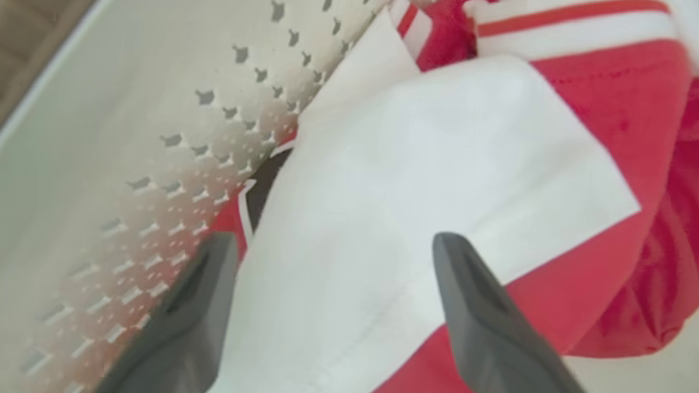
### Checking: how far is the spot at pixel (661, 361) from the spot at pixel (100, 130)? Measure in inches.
8 in

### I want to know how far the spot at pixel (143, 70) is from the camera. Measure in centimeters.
9 cm

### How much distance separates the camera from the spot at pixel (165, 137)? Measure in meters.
0.10 m

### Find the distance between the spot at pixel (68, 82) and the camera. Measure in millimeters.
75 mm

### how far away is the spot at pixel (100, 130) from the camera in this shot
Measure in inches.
3 in

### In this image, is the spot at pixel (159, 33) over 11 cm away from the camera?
no

